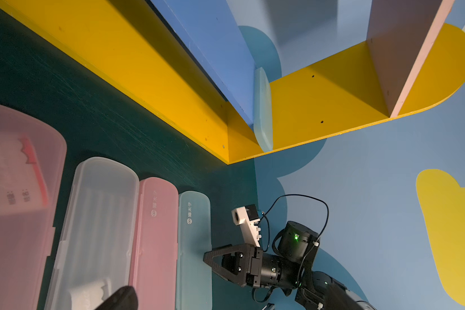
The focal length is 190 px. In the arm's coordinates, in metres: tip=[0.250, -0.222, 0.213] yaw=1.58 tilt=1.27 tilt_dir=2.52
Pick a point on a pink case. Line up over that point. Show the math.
Pink case: pixel (152, 277)
Where the gripper would land: (49, 280)
Gap right in the image ≈ 0.118 m
Gap up in the image ≈ 0.000 m
Image right, in the arm's axes = (cos(yaw), sin(yaw)) = (cos(1.58), sin(1.58)) = (-0.009, 1.000)
Image up, in the arm's axes = (-sin(yaw), cos(yaw)) = (-1.000, -0.009)
Move = gap right · image right + gap up · image up = 0.118 · (-0.009, 1.000) + 0.000 · (-1.000, -0.009) = (-0.001, 0.118) m
Goal = tip + move = (0.250, -0.222) + (-0.001, 0.118) = (0.249, -0.104) m
Distance to move = √((-0.001)² + 0.118²) = 0.118 m
Lined up before moving (within 0.02 m)? 0.118 ≥ 0.02, so no
